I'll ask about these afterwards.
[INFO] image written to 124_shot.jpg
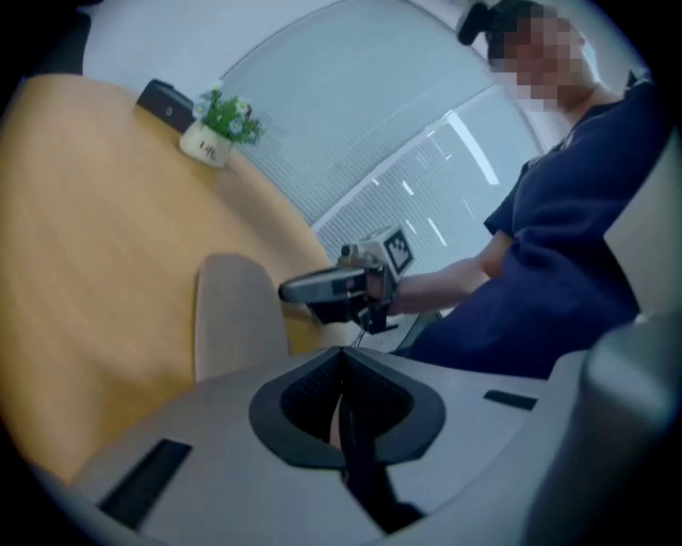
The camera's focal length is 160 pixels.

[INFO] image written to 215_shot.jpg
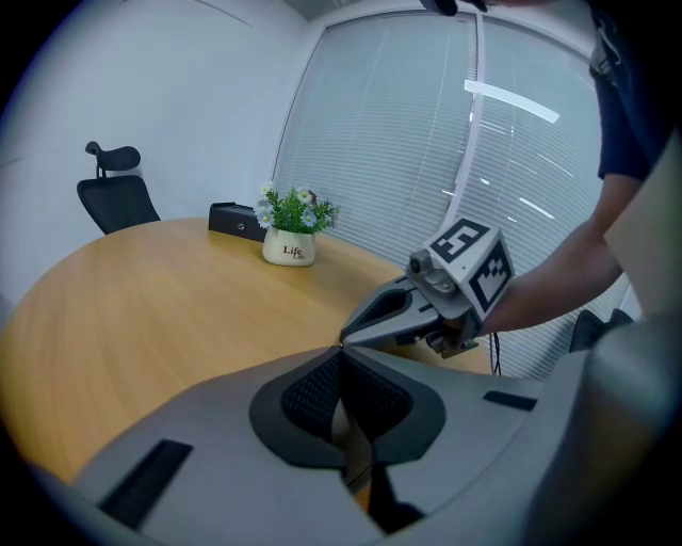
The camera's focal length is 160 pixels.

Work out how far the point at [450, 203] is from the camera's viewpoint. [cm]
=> 54.6 centimeters
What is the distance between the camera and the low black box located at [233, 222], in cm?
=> 41.3 centimeters
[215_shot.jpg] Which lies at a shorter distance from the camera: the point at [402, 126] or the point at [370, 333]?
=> the point at [370, 333]
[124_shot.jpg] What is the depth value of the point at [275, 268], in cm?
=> 27.0 centimeters
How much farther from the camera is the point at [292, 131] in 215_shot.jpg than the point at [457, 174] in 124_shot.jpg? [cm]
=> 21.6 centimeters
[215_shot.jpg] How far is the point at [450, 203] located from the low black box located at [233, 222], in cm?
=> 77.5 centimeters
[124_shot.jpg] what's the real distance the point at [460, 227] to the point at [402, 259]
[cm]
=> 81.9 centimeters
